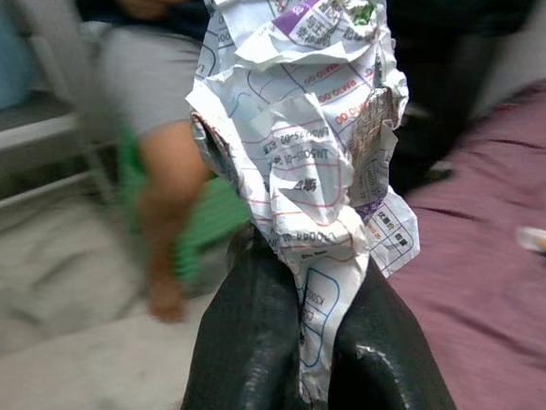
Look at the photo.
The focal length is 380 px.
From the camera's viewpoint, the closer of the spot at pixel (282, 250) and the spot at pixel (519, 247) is the spot at pixel (282, 250).
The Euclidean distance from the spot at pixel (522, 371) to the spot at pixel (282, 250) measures 44.3 cm.
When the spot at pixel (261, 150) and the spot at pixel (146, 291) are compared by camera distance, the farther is the spot at pixel (146, 291).
